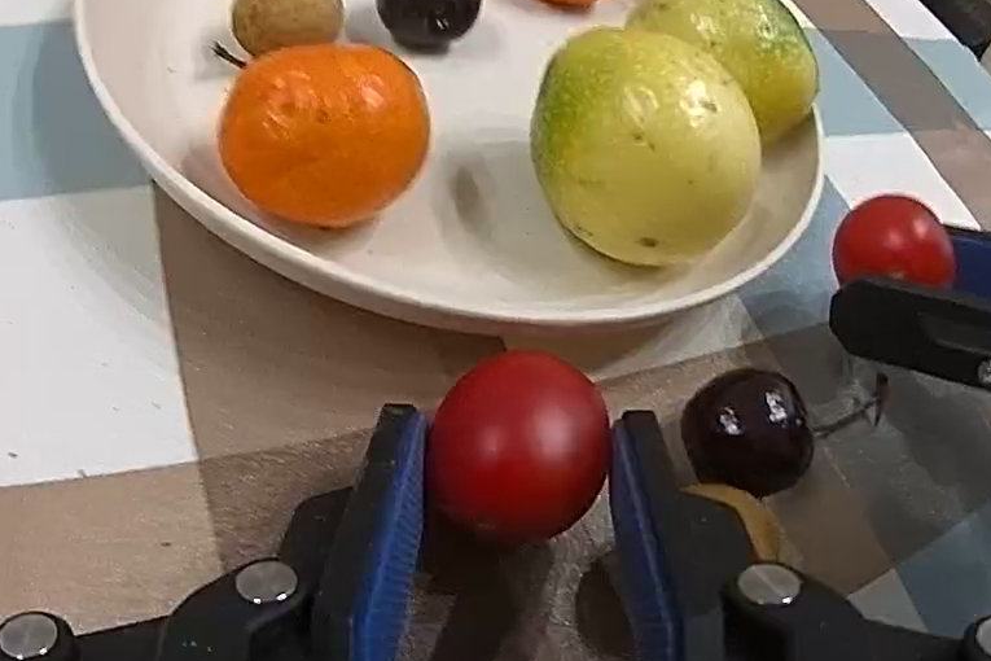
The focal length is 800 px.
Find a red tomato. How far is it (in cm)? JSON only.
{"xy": [517, 465], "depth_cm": 13.1}
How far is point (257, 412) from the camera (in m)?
0.17
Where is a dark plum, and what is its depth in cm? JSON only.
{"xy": [745, 430], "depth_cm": 17.3}
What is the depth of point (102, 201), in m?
0.19
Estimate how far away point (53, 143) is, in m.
0.19
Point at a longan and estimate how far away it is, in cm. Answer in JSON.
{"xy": [286, 7], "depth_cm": 21.4}
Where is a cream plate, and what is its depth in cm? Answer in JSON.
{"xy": [125, 58], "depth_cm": 19.8}
